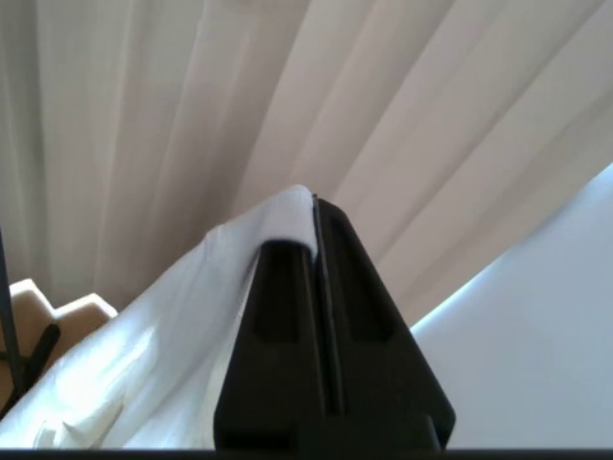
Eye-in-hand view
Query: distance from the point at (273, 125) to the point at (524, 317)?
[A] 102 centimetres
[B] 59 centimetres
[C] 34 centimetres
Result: [B]
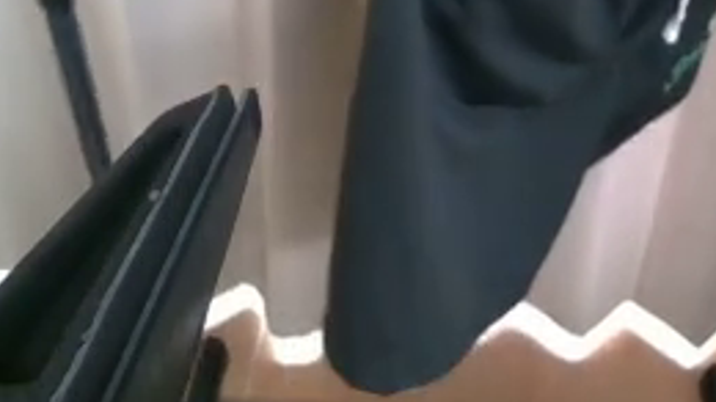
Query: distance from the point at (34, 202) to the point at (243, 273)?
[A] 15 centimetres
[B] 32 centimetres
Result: [B]
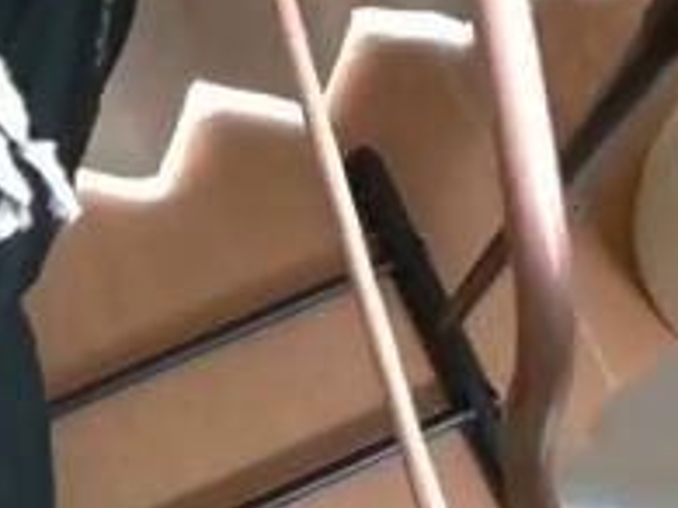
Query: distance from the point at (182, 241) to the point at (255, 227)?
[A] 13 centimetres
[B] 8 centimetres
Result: [B]
